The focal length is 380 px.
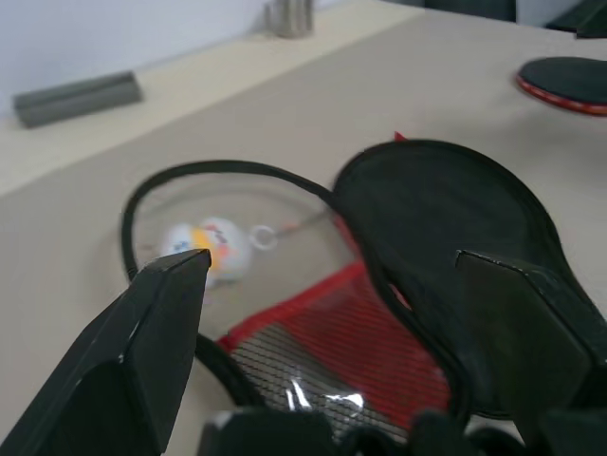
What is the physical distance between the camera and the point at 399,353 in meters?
0.22

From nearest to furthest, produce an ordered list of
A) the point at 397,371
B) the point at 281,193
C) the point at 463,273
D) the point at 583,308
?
the point at 583,308, the point at 463,273, the point at 397,371, the point at 281,193

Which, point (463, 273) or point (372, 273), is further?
point (372, 273)

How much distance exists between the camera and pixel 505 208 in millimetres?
305

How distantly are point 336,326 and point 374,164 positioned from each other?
0.18 metres

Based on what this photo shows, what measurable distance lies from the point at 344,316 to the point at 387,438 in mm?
183

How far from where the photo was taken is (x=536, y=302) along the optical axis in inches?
2.73

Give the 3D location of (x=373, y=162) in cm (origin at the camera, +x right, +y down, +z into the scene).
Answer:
(6.6, -6.4, 36.2)

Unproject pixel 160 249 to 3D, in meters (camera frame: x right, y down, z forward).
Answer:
(-0.111, 0.015, 0.291)

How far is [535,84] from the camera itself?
47.4 cm

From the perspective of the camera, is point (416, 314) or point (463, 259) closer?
point (463, 259)

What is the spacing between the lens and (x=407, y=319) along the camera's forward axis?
0.22 meters

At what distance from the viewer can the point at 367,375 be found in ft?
0.70

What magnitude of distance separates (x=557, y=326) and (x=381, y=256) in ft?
0.68

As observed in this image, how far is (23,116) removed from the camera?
1.624 feet

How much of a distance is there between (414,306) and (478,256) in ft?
0.50

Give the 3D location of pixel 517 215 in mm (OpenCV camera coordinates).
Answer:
(170, -12, 298)

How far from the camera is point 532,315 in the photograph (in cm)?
7.0

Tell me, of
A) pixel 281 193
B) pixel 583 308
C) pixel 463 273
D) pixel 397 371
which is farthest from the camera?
pixel 281 193

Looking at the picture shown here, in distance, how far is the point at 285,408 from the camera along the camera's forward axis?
203mm

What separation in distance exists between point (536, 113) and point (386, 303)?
348 mm

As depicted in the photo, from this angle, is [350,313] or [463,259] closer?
[463,259]
